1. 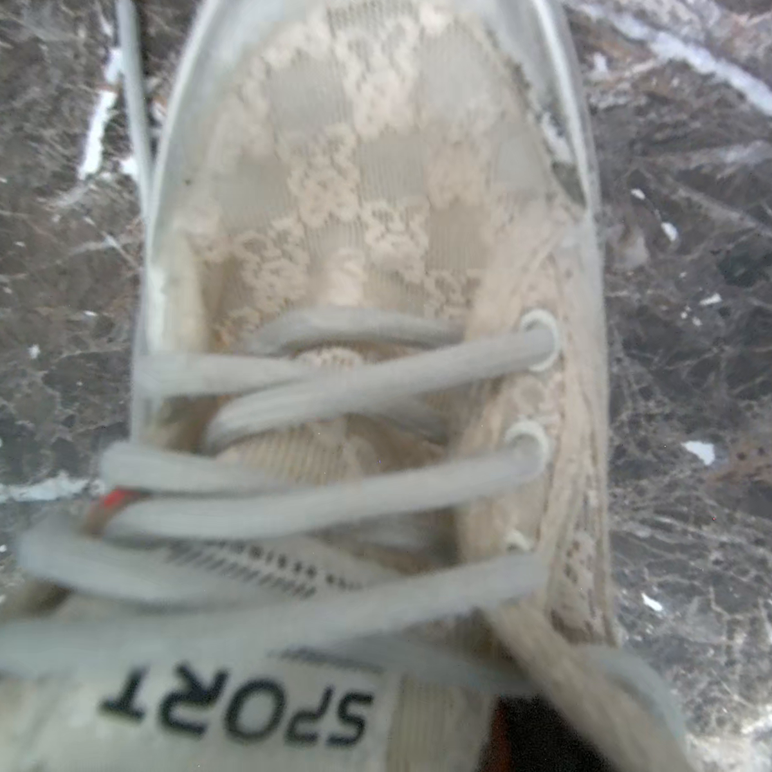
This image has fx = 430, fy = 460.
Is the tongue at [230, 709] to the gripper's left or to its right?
left

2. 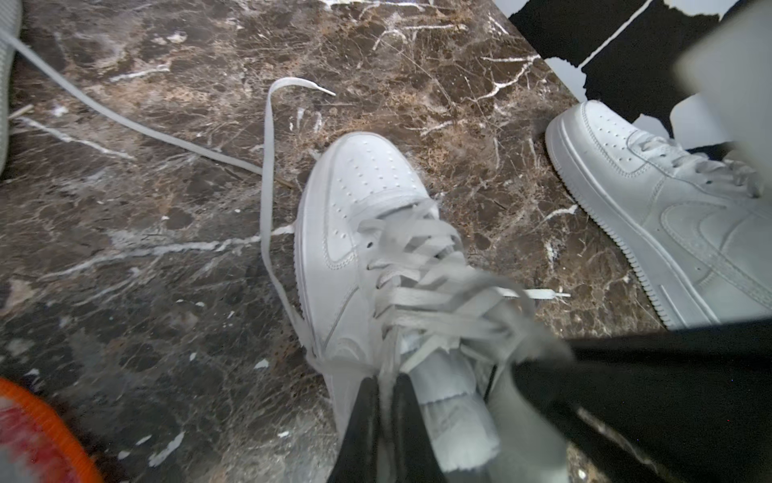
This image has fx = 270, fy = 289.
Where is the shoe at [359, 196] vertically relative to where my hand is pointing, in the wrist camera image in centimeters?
up 3.2

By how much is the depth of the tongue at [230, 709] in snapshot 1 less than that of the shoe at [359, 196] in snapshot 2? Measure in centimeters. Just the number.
12.1

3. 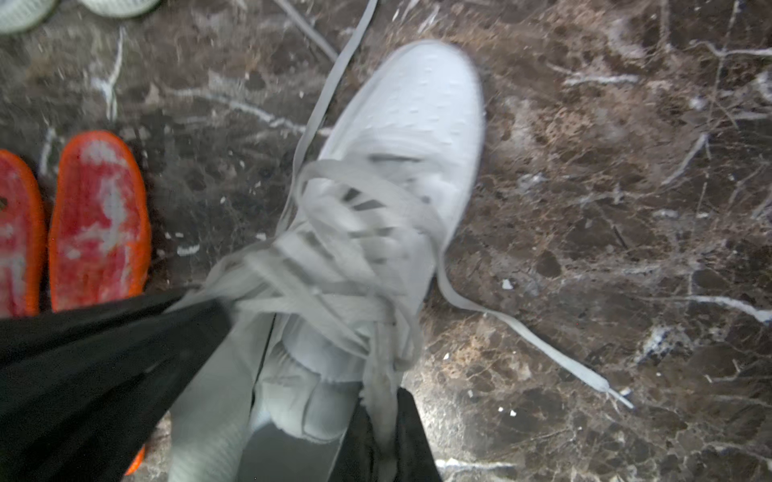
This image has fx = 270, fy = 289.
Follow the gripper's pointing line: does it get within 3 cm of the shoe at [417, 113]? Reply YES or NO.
NO.

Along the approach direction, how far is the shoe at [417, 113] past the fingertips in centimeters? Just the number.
8.7

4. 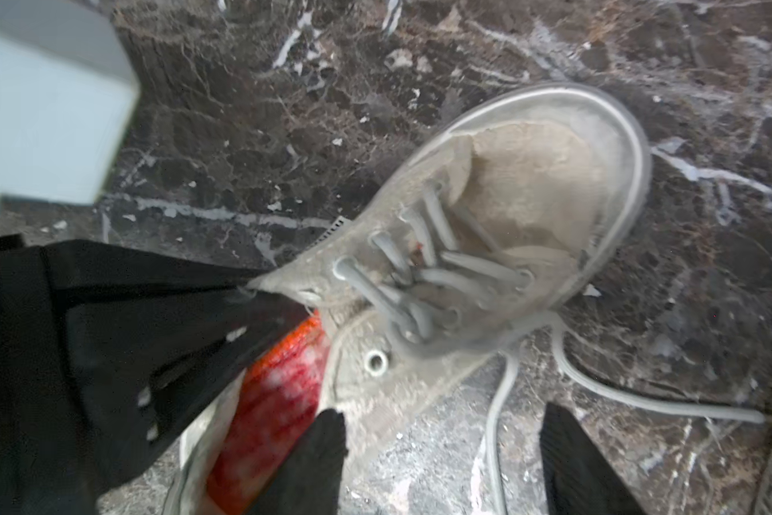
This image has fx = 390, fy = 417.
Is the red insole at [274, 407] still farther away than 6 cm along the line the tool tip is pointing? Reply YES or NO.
NO.

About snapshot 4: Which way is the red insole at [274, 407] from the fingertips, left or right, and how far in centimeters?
left 6.5

